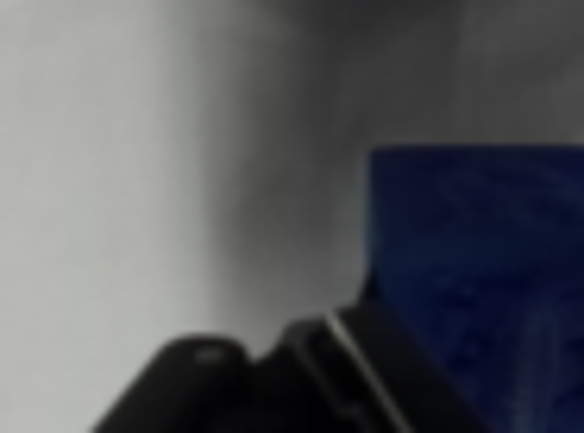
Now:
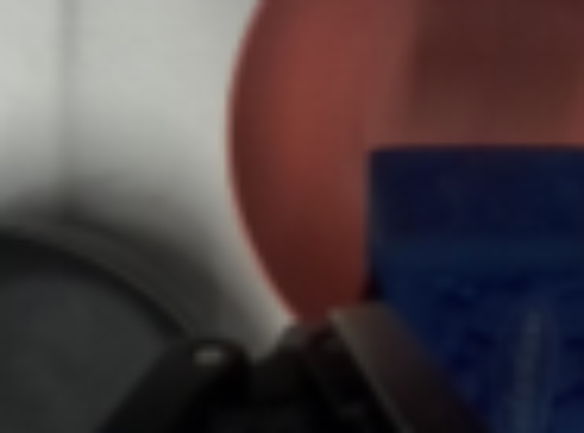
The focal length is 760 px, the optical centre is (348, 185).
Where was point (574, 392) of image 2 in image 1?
moved
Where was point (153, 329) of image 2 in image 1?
out of view
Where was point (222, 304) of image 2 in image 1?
out of view
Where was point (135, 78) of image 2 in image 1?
out of view
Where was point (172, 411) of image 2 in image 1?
on the gripper
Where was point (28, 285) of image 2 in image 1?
out of view
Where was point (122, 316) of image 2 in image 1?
out of view
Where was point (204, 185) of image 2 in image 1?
out of view
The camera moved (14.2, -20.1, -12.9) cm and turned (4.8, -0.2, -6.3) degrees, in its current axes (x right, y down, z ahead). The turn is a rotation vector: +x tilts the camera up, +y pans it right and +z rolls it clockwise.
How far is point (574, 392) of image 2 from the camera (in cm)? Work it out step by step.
Same point in image 1: it moved, so can't triangulate
Estimated depth ≈ 13.3 cm
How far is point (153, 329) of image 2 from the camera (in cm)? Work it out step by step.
Same point in image 1: out of view, so can't triangulate
Estimated depth ≈ 29.8 cm
